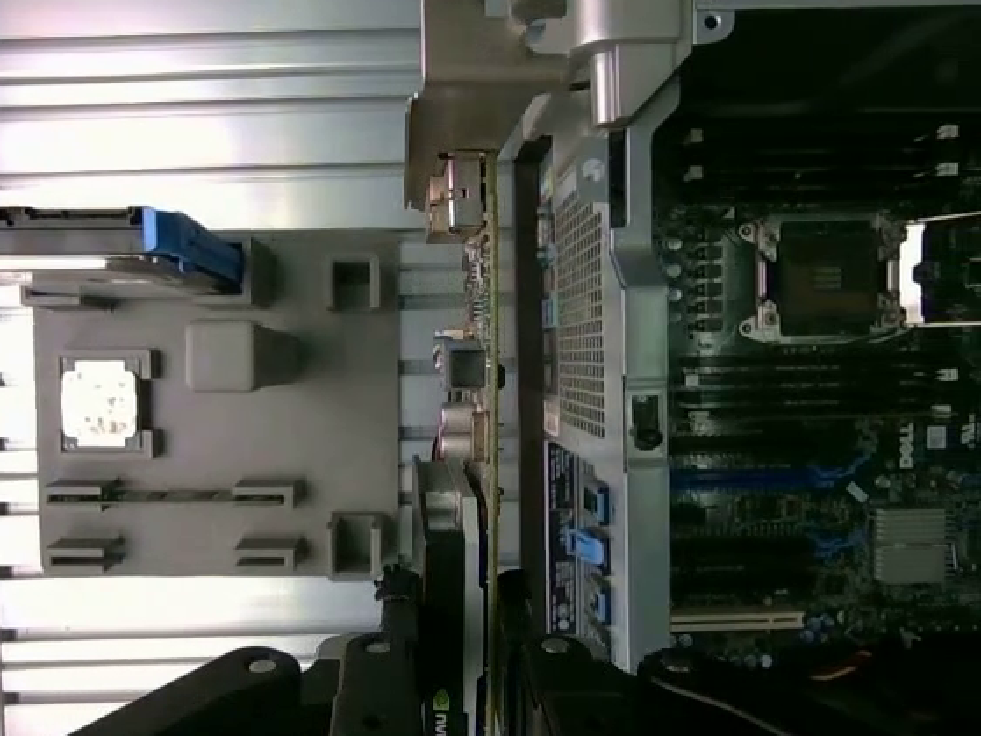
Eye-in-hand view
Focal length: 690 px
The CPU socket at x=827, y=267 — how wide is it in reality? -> around 8.2 cm
